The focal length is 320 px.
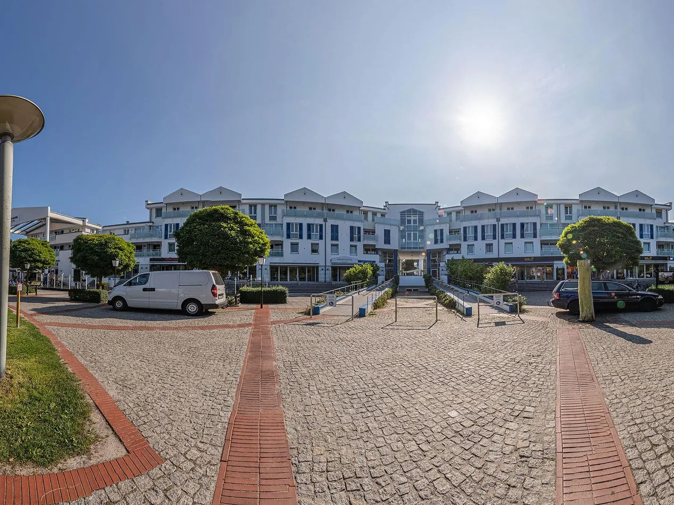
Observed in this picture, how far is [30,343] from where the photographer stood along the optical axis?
682cm

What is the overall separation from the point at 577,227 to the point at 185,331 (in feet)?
69.0

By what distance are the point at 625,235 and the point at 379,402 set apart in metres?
21.3

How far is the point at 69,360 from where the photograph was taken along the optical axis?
6.37 m

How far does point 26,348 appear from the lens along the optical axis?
6.31m

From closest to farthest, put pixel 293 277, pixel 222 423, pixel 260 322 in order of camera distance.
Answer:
pixel 222 423
pixel 260 322
pixel 293 277

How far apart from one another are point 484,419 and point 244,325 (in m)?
8.75

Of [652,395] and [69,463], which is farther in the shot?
[652,395]

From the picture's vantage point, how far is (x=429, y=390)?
494 centimetres

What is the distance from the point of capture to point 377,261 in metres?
43.4

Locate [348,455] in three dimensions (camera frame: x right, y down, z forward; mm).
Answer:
(120, 2093, 3343)

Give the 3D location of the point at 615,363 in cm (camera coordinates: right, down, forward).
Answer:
(543, 217, 620)

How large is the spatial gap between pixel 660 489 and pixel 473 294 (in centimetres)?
1734

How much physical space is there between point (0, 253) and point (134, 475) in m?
4.02

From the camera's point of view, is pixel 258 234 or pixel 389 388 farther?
pixel 258 234

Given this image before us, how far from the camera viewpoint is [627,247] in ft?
59.2

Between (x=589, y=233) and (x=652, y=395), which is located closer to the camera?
(x=652, y=395)

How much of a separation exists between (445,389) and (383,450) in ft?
6.57

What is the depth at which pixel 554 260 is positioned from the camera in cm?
3835

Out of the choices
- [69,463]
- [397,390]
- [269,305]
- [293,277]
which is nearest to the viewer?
[69,463]

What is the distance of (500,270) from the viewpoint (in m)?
18.4

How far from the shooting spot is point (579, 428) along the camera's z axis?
12.4 feet

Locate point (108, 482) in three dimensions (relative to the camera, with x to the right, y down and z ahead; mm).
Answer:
(-2004, 2027, 2902)
